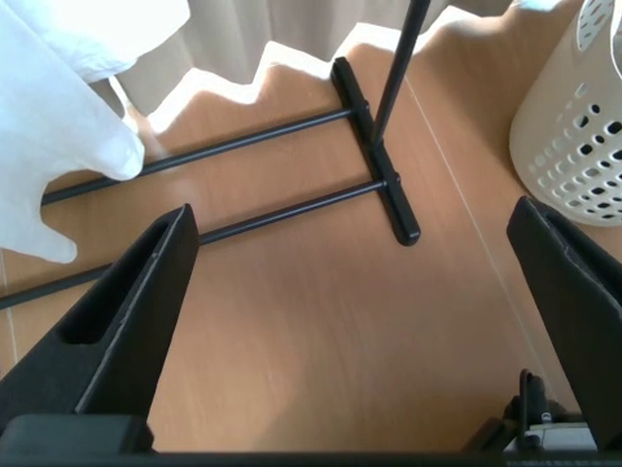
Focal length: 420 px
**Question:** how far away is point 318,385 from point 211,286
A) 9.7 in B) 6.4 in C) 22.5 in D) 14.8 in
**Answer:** A) 9.7 in

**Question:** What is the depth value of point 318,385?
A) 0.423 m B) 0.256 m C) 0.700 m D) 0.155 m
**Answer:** C) 0.700 m

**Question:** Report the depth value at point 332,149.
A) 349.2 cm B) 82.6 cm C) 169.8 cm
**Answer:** B) 82.6 cm

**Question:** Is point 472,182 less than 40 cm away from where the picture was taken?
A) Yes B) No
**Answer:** B) No

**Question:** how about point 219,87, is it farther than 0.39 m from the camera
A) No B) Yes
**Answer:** B) Yes

